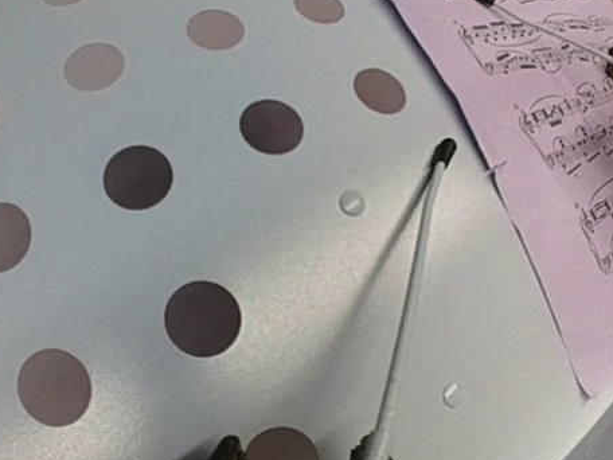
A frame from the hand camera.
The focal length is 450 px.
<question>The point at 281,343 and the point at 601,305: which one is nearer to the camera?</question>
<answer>point at 281,343</answer>
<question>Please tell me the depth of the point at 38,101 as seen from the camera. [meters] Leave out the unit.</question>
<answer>0.111</answer>
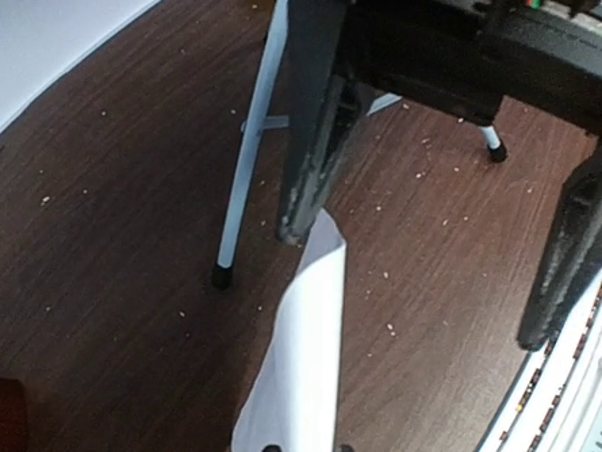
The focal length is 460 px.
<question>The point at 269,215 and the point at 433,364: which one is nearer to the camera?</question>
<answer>point at 433,364</answer>
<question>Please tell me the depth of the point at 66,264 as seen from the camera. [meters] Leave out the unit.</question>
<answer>0.446</answer>
